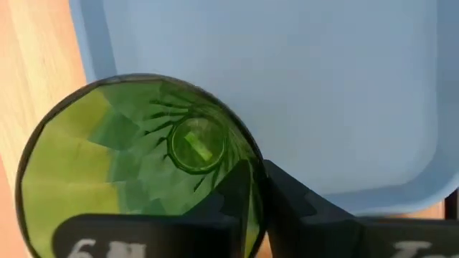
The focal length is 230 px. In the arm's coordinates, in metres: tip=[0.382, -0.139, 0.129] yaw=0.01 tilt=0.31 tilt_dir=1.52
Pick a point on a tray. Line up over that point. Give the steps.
Tray: at (333, 74)
Where the gripper would land: (238, 143)
Gap right in the picture: about 0.100 m
Gap up in the picture: about 0.073 m
Picture right, in the arm's axes = (cos(yaw), sin(yaw)) = (cos(0.01), sin(0.01)) = (1.000, 0.010)
Picture up, in the arm's axes = (-sin(yaw), cos(yaw)) = (-0.010, 1.000)
Move = gap right * picture right + gap up * picture up = 0.100 * (1.000, 0.010) + 0.073 * (-0.010, 1.000) = (0.099, 0.074) m
Target = tip + move = (0.382, -0.139) + (0.099, 0.074) = (0.481, -0.065) m
Length of the move = sqrt(0.099^2 + 0.074^2) = 0.124 m
Lined up before the move (within 0.02 m)? 0.124 >= 0.02, so no
